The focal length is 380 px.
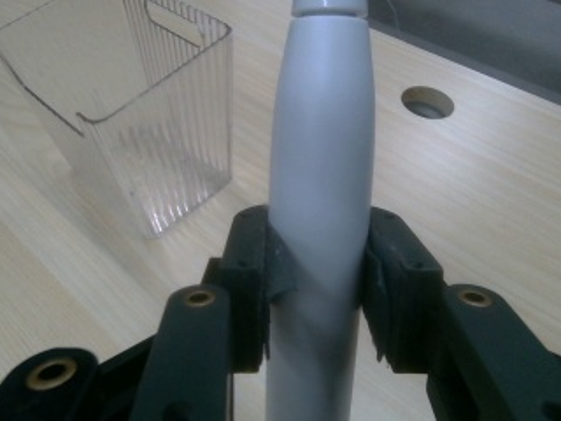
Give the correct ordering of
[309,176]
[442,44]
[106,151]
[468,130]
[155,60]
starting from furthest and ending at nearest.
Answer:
[442,44]
[468,130]
[155,60]
[106,151]
[309,176]

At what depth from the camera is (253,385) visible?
20.7 centimetres

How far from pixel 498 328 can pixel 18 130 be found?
0.37 meters

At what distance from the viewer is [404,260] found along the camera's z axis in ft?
0.25

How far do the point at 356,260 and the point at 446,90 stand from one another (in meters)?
0.34

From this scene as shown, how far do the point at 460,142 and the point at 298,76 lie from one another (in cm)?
29.1

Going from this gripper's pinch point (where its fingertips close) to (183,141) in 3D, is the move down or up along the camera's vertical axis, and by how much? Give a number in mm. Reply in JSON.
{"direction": "up", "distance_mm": 46}

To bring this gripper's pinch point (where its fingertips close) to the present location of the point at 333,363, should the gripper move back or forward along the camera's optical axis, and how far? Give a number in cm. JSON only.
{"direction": "back", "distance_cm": 1.8}

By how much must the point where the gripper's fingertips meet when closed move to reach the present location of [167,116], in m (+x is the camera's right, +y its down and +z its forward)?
(-0.067, -0.055, 0.084)

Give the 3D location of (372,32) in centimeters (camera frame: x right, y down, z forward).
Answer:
(10.4, -20.2, 43.0)

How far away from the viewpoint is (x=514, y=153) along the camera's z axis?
324 millimetres

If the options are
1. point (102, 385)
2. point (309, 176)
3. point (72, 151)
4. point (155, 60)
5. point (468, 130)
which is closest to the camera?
point (102, 385)

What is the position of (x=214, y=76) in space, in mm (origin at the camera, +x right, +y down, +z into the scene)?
(-36, -73, 207)

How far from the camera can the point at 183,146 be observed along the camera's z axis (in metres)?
0.22

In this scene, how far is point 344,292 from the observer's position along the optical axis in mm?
90

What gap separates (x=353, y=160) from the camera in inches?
3.28

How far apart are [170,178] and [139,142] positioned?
4.0 cm

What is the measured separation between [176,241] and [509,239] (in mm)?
234

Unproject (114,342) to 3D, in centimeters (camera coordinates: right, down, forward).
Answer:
(-9.5, 7.6, 21.6)

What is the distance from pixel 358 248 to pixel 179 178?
0.17 m

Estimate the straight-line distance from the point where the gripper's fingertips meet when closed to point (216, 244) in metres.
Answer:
0.15

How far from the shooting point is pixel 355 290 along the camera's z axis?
0.09 metres

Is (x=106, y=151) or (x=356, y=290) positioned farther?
(x=106, y=151)

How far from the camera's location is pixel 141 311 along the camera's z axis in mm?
228

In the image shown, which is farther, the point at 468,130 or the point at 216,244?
the point at 468,130

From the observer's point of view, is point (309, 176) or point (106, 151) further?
point (106, 151)

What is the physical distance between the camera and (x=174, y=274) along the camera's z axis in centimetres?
24.3
